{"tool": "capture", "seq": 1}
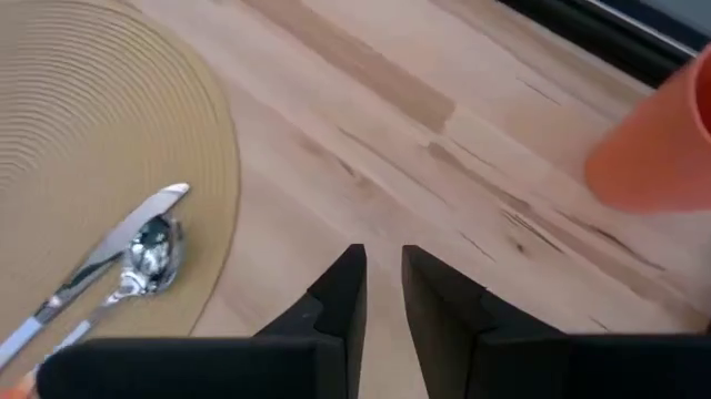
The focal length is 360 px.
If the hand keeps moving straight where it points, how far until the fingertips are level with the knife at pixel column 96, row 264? About 12.3 cm, forward only.
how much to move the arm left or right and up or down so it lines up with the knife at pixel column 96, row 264 Needs 19.1 cm to the left and 7.4 cm down to point at the knife at pixel column 96, row 264.
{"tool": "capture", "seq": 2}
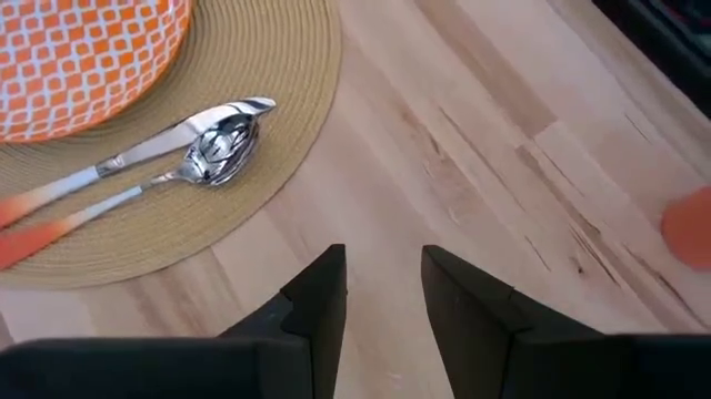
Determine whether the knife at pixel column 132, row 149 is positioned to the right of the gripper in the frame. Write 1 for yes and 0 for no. 0
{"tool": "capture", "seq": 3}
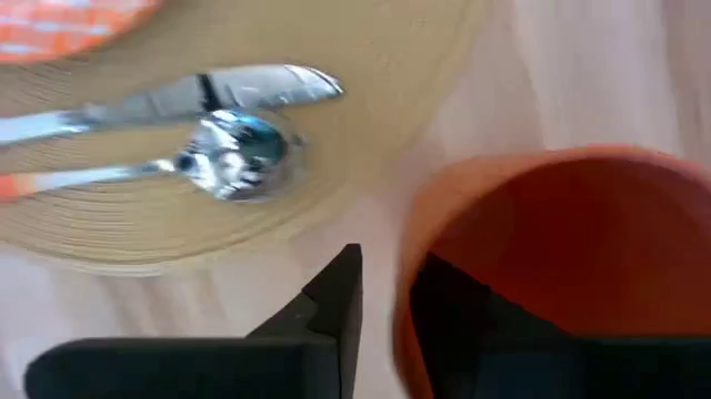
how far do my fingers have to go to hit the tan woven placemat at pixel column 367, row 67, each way Move 0.5 cm to the left, 5.5 cm up and 8.1 cm forward.
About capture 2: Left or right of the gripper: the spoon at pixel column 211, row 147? Confirmed: left.
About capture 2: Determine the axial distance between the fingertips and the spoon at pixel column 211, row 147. 13.9 cm along the approach axis.
